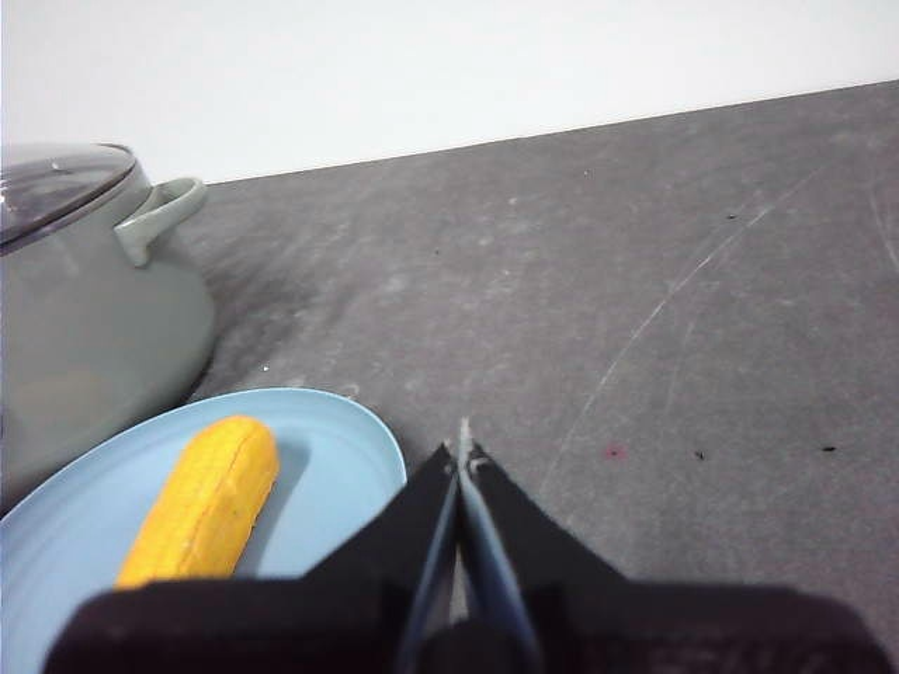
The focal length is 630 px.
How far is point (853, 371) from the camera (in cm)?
30.7
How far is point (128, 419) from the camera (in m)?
0.34
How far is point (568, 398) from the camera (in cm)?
33.3
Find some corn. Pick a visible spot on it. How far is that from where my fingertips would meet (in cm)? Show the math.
Where the fingertips would meet: at (460, 456), depth ≈ 13.4 cm
Corn: at (205, 500), depth ≈ 26.2 cm
Forward = object depth - fingertip depth = 26.2 - 13.4 = 12.8 cm
Right of the fingertips ≈ -10.5 cm
Down from the fingertips ≈ 4.3 cm
Distance = √(forward² + right² + down²) = √(12.8² + (-10.5)² + 4.3²) = 17.1 cm
